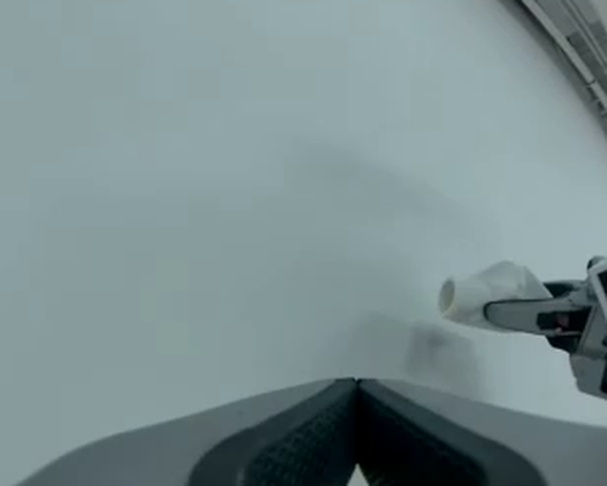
### How far is point 409,189 away from point 129,425 (m)? Round it.
about 0.42 meters

### Along the viewing direction, how far away is point 409,189 (m)? Round it.
about 0.40 meters

### checking depth order, point 129,425 or point 332,159 nearer the camera?
point 129,425

### the camera and point 488,205 less than 0.8 meters apart? True or false?
true

### Tell me whether point 566,191 is closer to the camera than point 246,135. True or false?
false

### Tell me how far into the scene point 344,369 sits, measured from the camera. I need it in m. Round it.
about 0.31 meters

### Any idea how far point 332,159 is from point 566,191 (m)? Round it.
about 0.83 meters

### Measure how far point 344,369 and point 488,205 are from each other. I need it in m. Round it.
about 0.40 meters

